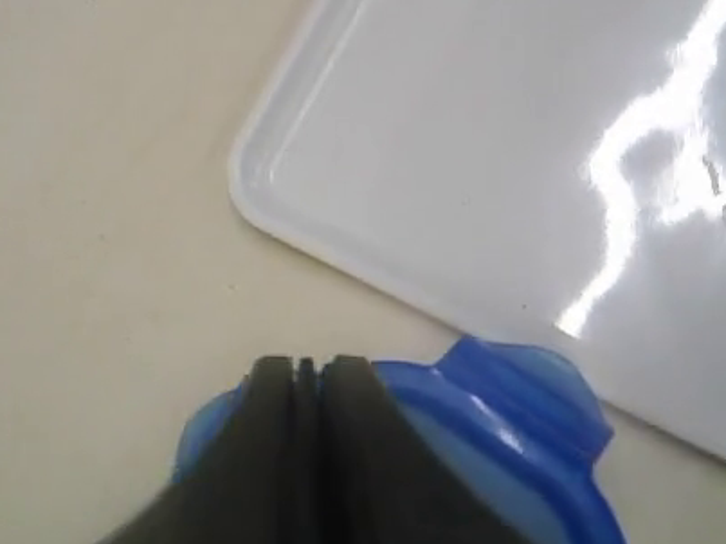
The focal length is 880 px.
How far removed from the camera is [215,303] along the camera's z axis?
0.379 m

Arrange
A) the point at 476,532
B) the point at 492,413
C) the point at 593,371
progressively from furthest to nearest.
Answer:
the point at 593,371 → the point at 492,413 → the point at 476,532

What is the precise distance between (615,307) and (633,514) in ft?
0.244

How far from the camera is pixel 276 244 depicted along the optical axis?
38.1 cm

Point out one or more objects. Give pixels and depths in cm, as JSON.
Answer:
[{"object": "rounded-square blue plastic lid", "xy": [544, 492], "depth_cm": 16.4}]

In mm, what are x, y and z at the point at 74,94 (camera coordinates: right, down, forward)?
(-141, -87, 425)

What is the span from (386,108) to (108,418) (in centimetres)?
17.8

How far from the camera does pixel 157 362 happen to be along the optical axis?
377 mm

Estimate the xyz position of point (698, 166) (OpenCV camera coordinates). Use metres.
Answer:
(0.130, -0.041, 0.351)

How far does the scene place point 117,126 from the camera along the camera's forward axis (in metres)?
0.415

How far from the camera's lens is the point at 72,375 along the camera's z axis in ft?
1.257

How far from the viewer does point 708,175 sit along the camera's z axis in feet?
1.146

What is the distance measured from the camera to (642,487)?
32.5 centimetres

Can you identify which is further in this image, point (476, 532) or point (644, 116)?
point (644, 116)

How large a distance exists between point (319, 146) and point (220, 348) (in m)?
0.098

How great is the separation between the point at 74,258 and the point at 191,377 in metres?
0.083

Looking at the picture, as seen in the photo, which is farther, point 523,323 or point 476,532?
point 523,323

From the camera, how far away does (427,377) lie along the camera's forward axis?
0.575 ft
